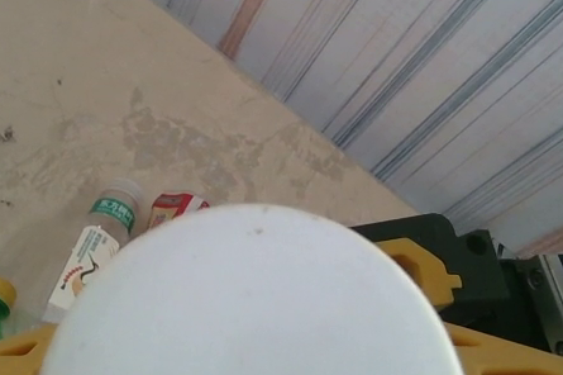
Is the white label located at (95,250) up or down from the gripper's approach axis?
For pointing at the white label located at (95,250), the required vertical shift in the gripper frame is down.
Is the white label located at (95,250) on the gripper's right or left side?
The white label located at (95,250) is positioned to the gripper's left.
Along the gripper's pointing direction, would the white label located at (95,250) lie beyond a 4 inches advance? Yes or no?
yes
